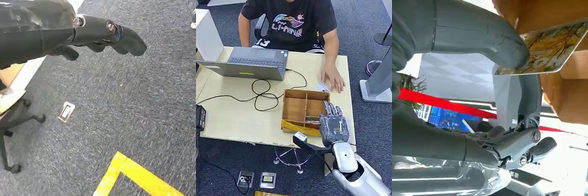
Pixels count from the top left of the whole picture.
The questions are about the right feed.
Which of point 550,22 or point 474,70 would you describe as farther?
point 474,70

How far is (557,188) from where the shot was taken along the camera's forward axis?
4889 mm

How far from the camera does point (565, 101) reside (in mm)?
227

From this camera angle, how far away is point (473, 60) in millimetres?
2839

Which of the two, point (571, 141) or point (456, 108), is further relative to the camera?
point (571, 141)

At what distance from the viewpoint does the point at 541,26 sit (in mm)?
136

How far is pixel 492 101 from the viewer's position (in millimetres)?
5893

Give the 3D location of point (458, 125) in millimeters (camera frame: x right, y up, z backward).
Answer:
(-1254, -1130, -7629)

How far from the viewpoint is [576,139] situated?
5.446 meters

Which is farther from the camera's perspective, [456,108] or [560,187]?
[560,187]

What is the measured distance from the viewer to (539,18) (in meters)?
0.140

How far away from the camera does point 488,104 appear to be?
6014 mm

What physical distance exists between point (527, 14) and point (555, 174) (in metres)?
5.755

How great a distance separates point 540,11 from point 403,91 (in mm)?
848

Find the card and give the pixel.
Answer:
(548, 48)

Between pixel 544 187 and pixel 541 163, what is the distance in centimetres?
64.6

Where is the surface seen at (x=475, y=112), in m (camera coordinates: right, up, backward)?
(-0.088, -0.097, -1.176)

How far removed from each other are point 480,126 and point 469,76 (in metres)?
2.728
